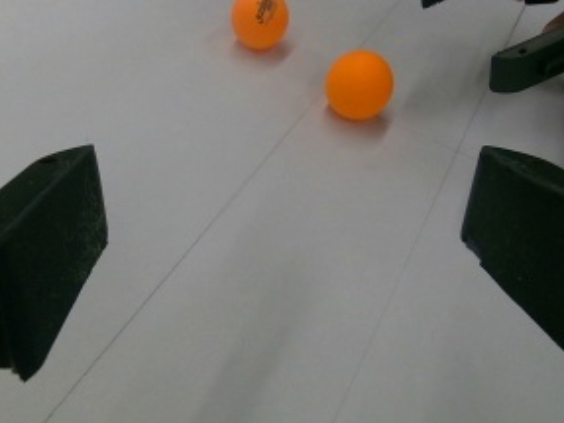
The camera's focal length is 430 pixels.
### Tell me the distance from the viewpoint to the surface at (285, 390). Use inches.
6.7 inches

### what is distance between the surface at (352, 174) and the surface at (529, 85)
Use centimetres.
9.5 centimetres

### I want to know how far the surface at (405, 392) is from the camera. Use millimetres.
177 millimetres

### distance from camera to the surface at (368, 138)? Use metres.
0.264 metres

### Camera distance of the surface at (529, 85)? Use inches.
8.2 inches

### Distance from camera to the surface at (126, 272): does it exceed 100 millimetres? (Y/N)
Y

